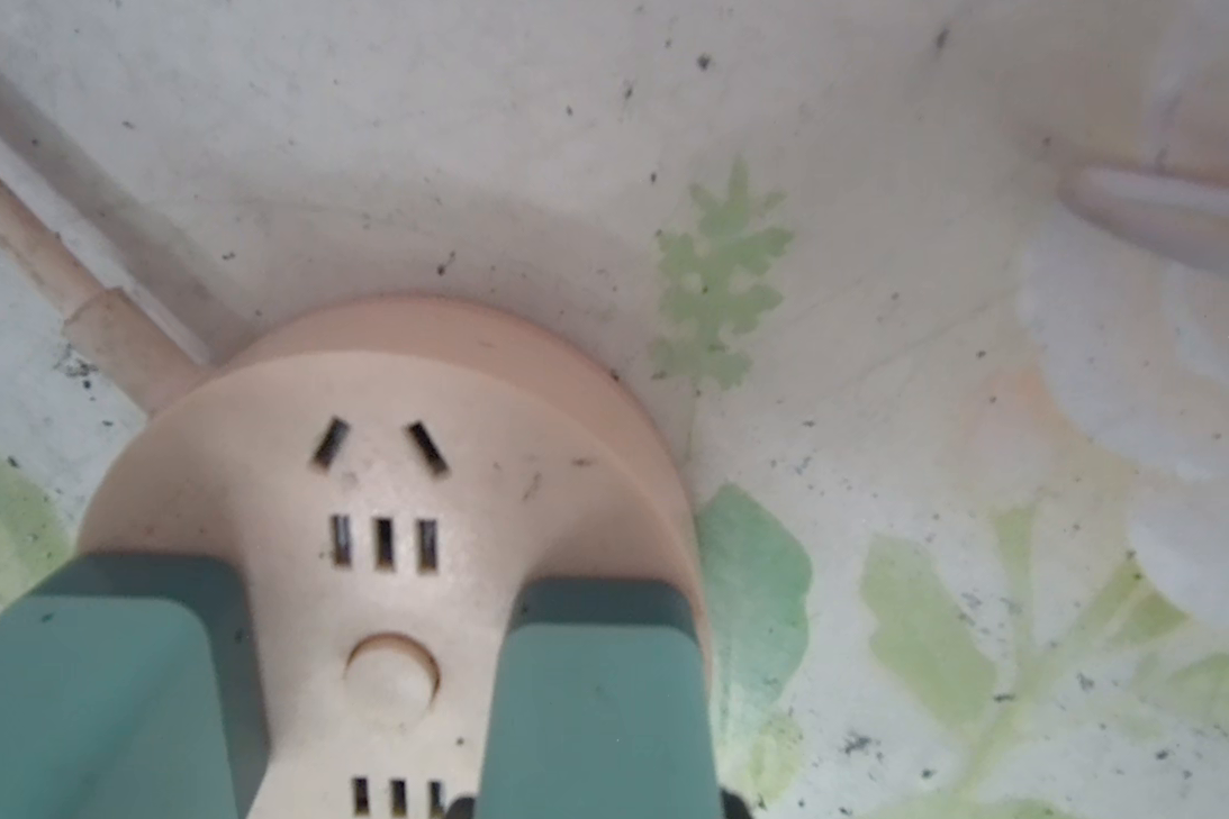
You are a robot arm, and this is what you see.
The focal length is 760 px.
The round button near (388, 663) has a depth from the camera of 111 mm.
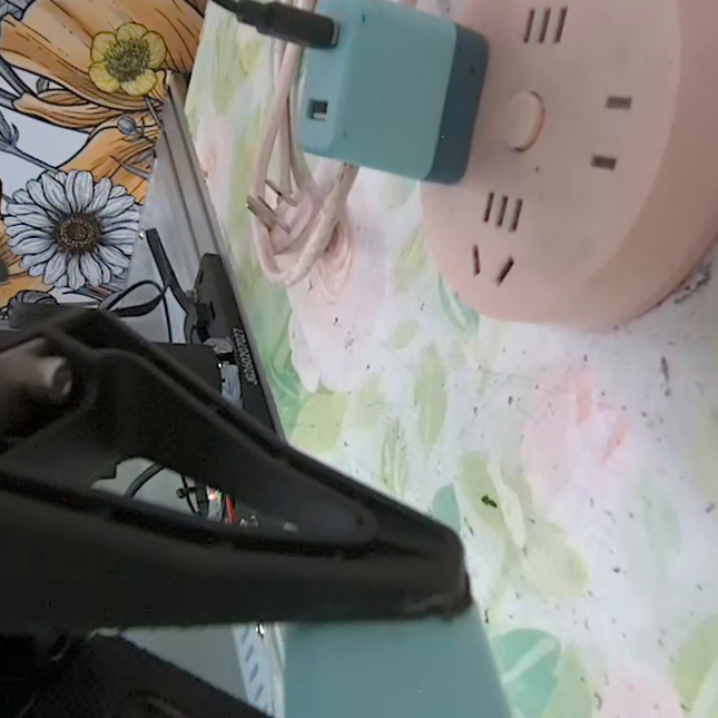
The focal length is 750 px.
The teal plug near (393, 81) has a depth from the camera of 202 mm.
